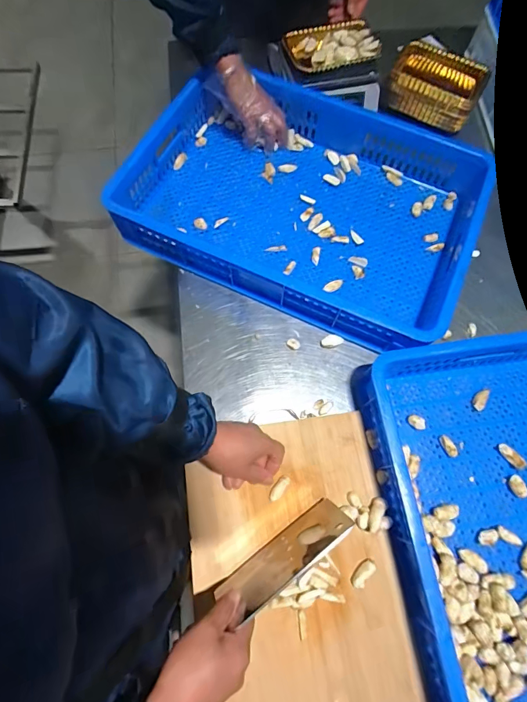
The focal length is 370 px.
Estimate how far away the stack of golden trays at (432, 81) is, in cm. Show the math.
Edges: (391, 69), (476, 103)
Physical size ≈ 19.1 cm
Apparent size = √((476 - 391)² + (103 - 69)²) = 92 px
Distance = focal length × physical size / apparent size = 370 × 19.1 / 92 = 76.8 cm
